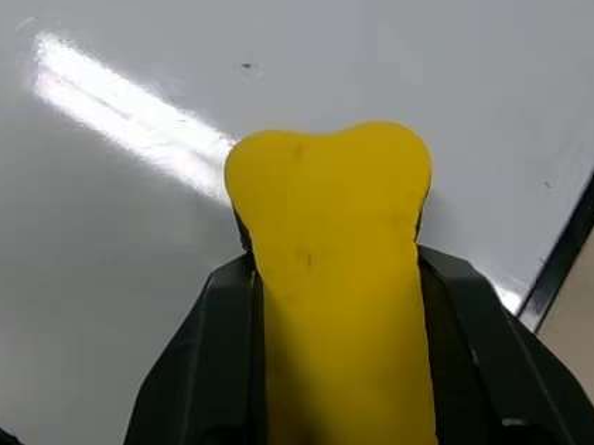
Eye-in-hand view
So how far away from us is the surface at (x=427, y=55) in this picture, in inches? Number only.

4.7

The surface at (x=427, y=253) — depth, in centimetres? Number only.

9.5

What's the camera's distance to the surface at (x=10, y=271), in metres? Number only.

0.111

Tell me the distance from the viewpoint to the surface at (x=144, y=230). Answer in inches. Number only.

4.5

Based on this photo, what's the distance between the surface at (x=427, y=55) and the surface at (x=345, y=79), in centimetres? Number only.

1.8

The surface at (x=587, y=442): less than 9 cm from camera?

Yep.

